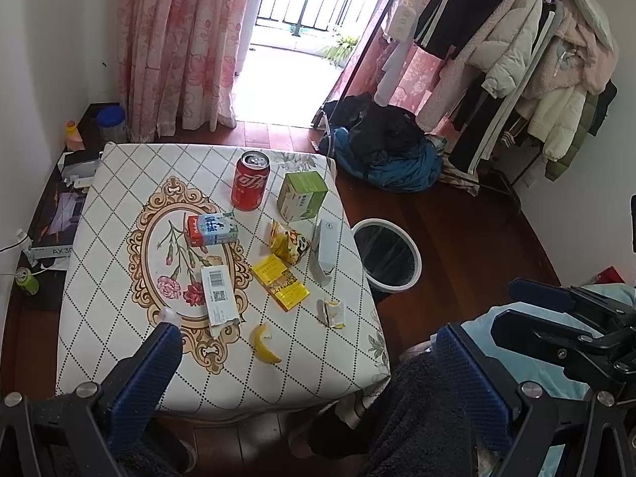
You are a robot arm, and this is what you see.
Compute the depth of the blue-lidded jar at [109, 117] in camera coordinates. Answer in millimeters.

1020

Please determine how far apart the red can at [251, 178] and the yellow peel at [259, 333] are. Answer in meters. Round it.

0.27

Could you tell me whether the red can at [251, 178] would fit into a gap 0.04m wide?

no

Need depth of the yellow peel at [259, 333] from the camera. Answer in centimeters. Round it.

44

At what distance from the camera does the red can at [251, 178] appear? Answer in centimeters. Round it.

54

